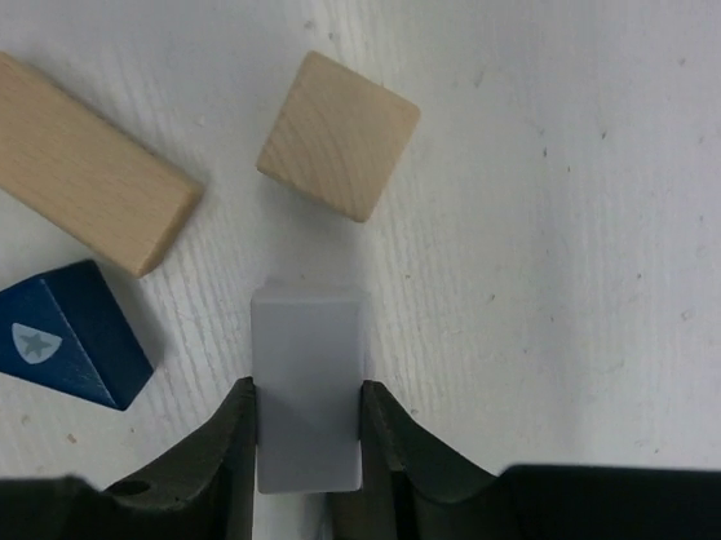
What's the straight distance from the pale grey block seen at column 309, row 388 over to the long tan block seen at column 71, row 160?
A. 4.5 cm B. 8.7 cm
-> B
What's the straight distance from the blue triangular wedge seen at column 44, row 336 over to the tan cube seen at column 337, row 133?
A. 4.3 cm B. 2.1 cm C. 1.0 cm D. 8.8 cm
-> D
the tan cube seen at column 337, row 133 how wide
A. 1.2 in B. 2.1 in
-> A
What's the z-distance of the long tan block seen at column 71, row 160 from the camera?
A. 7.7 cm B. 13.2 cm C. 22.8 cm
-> B
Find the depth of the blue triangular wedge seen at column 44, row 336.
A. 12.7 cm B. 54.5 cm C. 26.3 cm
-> A
